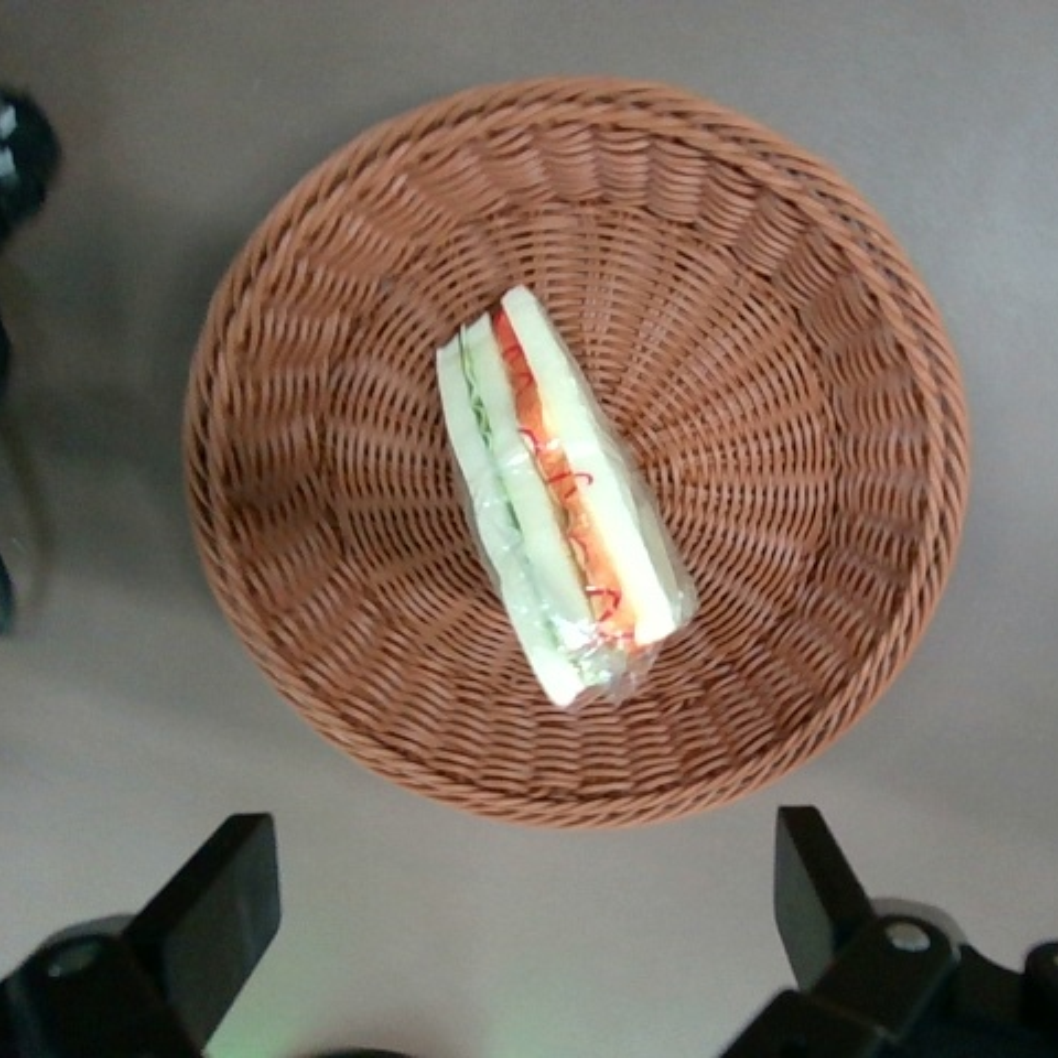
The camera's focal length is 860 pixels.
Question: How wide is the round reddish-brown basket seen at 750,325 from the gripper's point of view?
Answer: Looks like 29 centimetres.

